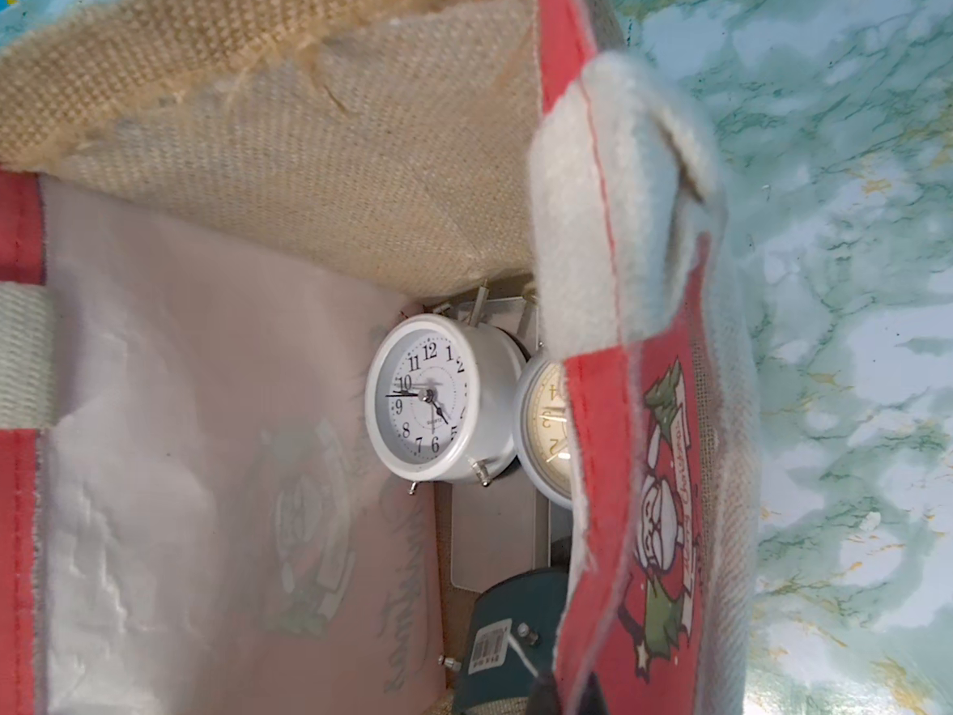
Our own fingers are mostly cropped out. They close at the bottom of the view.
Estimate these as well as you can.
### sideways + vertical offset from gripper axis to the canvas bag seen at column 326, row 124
Aligning the claw with the canvas bag seen at column 326, row 124 in the end effector's frame takes 5.9 centimetres left and 8.4 centimetres up.

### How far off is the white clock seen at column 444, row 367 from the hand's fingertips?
The distance separating the white clock seen at column 444, row 367 from the fingertips is 20.3 centimetres.

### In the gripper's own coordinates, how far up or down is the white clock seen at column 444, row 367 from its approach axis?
The TCP, moving up or down in the gripper's own frame to center on the white clock seen at column 444, row 367, needs to go 2.5 centimetres down.

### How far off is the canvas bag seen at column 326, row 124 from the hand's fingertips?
The distance separating the canvas bag seen at column 326, row 124 from the fingertips is 14.3 centimetres.

